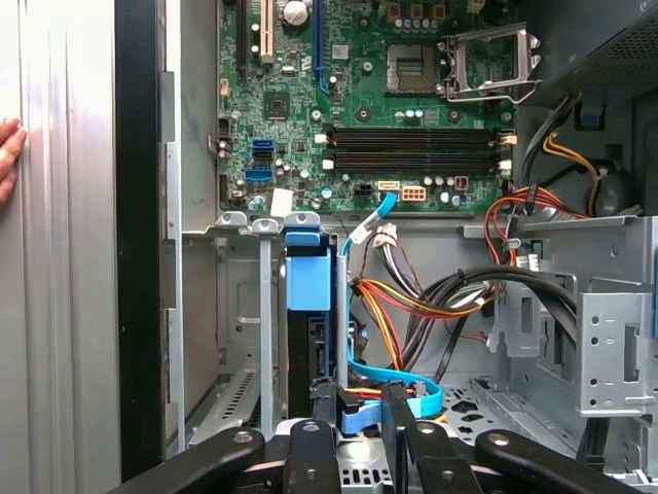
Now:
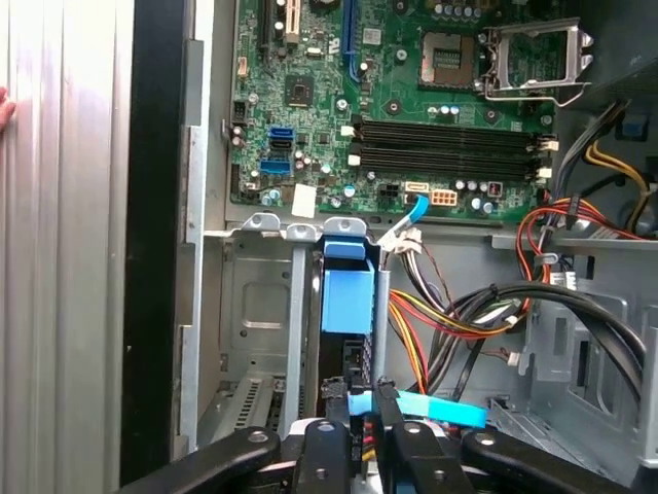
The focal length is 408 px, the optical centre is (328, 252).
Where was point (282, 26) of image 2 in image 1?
[257, 49]
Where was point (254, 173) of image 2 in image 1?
[240, 181]
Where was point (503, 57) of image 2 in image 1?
[461, 62]
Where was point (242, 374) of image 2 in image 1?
[239, 366]
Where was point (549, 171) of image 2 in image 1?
[509, 163]
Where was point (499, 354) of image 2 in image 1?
[478, 337]
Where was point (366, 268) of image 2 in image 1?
[324, 254]
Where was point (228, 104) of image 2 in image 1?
[214, 121]
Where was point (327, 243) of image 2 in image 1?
[287, 234]
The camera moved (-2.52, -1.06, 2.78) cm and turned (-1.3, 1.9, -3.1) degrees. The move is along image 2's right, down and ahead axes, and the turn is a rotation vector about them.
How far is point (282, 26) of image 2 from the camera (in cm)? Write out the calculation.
Match in image 1: (257, 49)
Lens distortion: small
Without the rotation = (257, 49) rotated by (1.3, -1.9, 3.1) degrees = (254, 32)
Parallax in x = 254 − 282 = -28 px
Pixels from centre = 254 − 328 = -74 px
Depth = (focal length × move right − pixels from centre × move ahead) / parallax = (408 × (-2.52) − (-74) × 2.78) / (-28) = (-1028.16 − (-205.72)) / (-28) = -822.44 / (-28) = 29.4 cm
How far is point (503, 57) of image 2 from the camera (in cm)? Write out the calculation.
Match in image 1: (461, 62)
Lens distortion: small
Without the rotation = (461, 62) rotated by (1.3, -1.9, 3.1) degrees = (458, 60)
Parallax in x = 458 − 503 = -45 px
Pixels from centre = 458 − 328 = 130 px
Depth = (focal length × move right − pixels from centre × move ahead) / parallax = (408 × (-2.52) − 130 × 2.78) / (-45) = (-1028.16 − 361.4) / (-45) = -1389.56 / (-45) = 30.9 cm
